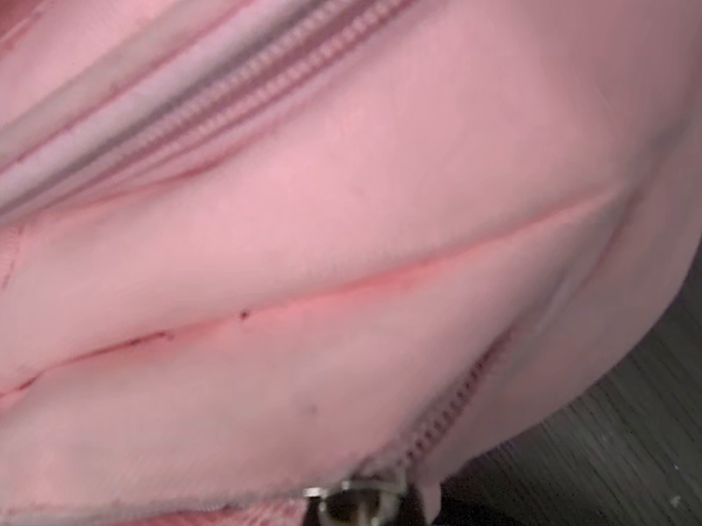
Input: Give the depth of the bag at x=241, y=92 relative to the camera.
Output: about 7.6 centimetres
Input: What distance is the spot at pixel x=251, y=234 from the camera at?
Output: about 8.2 centimetres
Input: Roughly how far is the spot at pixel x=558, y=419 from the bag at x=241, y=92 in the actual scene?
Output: about 15.9 centimetres
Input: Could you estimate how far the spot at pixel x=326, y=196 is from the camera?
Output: about 7.8 centimetres
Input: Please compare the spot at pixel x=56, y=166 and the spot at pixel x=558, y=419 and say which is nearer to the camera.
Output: the spot at pixel x=56, y=166
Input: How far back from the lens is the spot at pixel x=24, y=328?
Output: about 10.4 centimetres
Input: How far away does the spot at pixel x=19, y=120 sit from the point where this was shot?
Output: about 8.8 centimetres
